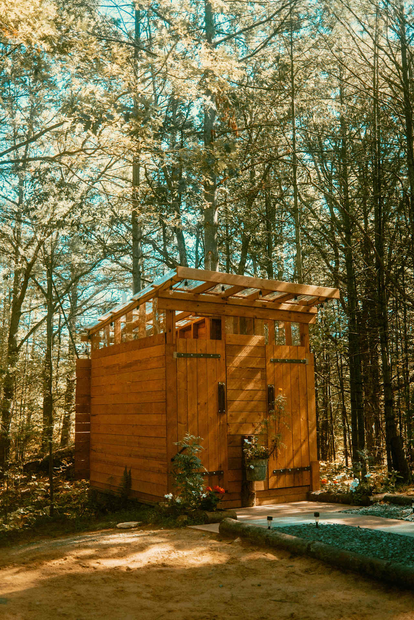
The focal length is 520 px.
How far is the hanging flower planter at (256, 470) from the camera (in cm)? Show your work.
Opposite edges: (256, 458), (256, 481)
Physical span ≈ 27.5 cm
Apparent span = 481 - 458 = 23 px
Depth = focal length · physical span / apparent span = 520 · 27.5 / 23 = 621.7 cm
